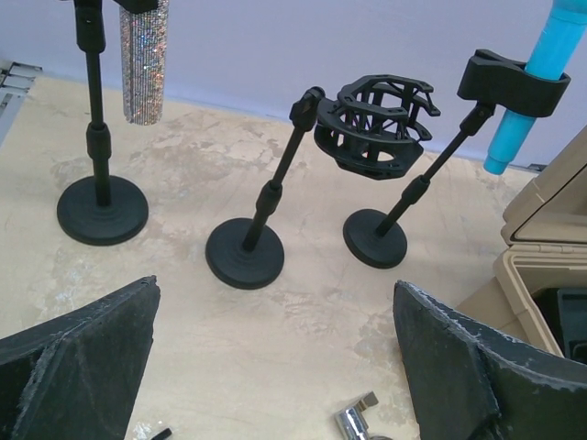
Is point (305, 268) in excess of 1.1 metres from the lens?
nope
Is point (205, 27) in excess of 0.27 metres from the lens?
yep
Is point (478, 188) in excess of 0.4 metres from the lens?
yep
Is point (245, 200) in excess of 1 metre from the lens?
nope
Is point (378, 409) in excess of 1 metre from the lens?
nope
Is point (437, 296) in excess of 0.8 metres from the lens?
nope
